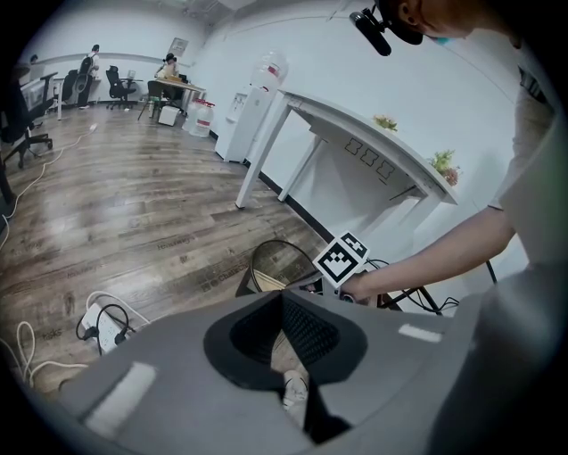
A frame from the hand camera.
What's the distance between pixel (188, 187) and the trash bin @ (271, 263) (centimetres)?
Around 75.1 cm
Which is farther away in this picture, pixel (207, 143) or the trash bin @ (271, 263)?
Pixel (207, 143)
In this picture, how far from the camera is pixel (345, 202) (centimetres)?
Around 102.4 cm
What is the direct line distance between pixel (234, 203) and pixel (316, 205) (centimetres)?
Around 70.0 cm
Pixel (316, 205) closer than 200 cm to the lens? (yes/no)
Yes
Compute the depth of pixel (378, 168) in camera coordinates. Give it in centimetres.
Around 55.8 cm
